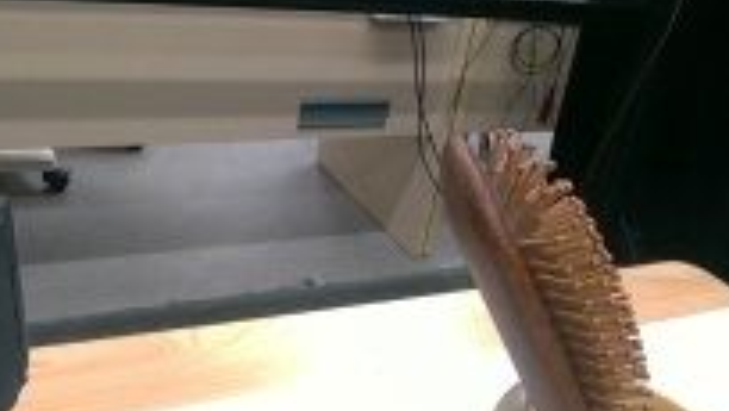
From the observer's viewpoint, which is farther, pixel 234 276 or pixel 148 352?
pixel 234 276

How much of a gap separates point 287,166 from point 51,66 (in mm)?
990

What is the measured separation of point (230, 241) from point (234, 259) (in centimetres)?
7.3

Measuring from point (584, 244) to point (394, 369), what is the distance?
0.266 meters

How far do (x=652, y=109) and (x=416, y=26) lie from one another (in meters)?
0.487

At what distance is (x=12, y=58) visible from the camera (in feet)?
4.212

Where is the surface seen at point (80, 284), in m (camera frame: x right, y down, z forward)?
(-0.581, 0.160, 1.553)

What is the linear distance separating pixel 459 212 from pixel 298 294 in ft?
4.747

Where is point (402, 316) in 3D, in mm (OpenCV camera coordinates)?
(26, 81, 580)

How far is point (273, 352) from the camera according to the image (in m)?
0.509

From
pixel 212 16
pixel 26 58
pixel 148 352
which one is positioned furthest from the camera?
pixel 212 16

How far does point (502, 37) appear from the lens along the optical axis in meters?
1.715

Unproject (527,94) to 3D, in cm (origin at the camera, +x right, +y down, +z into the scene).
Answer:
(37.3, -25.9, 182.1)

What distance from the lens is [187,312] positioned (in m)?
1.535

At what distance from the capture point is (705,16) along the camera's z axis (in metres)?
1.433

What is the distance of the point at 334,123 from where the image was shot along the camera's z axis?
1645mm

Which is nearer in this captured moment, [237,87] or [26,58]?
[26,58]

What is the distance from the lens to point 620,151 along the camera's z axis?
59.99 inches

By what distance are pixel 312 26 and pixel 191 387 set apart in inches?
44.88

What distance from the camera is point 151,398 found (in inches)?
17.64

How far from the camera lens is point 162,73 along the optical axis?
1.417 meters

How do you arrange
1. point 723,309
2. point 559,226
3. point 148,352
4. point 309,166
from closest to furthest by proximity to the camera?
point 559,226 < point 148,352 < point 723,309 < point 309,166

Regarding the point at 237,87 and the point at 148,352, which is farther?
the point at 237,87
